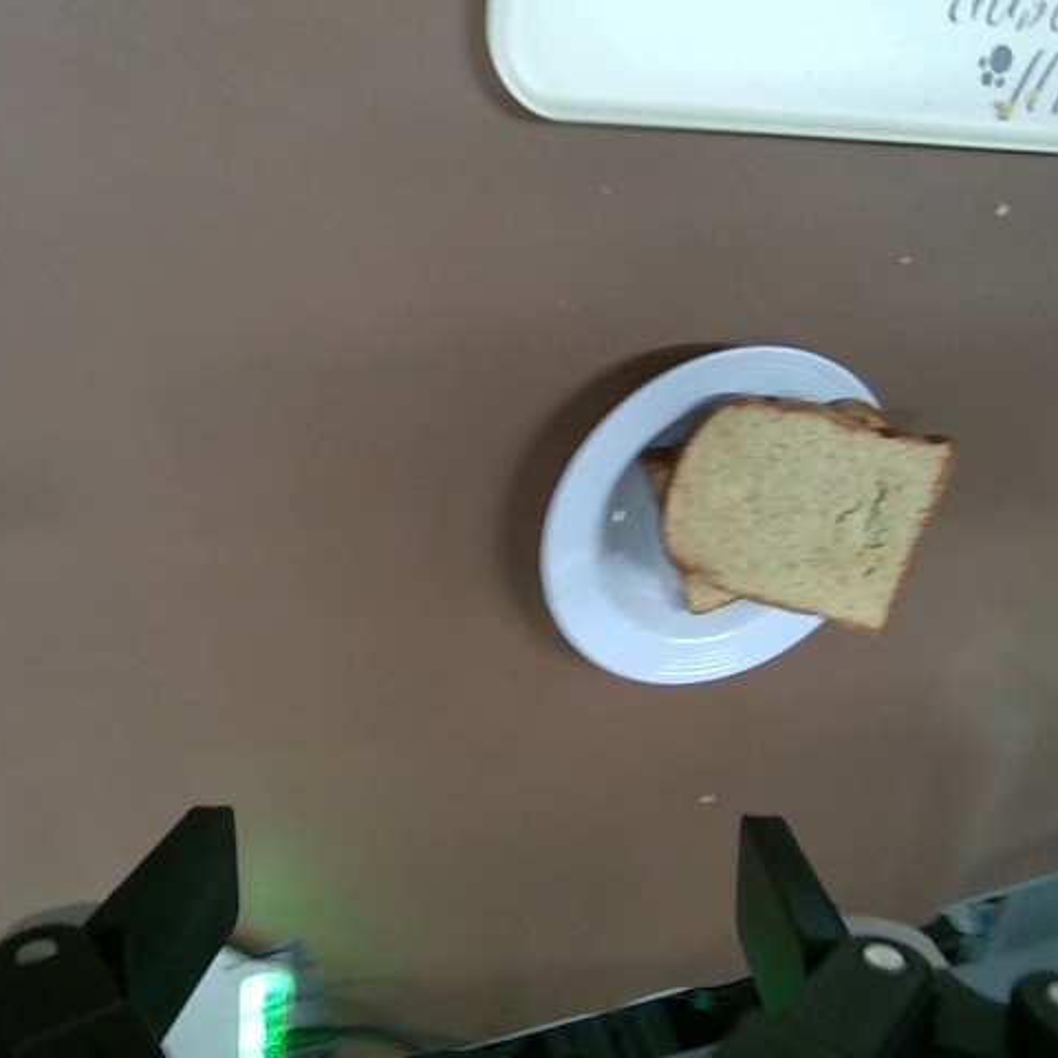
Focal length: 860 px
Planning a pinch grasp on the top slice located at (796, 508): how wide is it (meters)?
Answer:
0.138
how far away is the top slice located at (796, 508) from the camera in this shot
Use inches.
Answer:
17.9
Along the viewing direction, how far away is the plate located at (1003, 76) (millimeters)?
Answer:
437
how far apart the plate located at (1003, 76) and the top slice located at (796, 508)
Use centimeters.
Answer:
24.6
